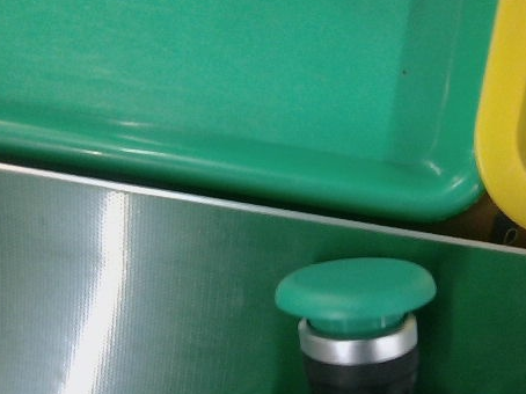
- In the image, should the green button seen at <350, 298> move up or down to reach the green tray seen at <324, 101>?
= up
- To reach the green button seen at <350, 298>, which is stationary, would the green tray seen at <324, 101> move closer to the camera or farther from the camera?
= closer
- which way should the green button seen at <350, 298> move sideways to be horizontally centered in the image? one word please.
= left
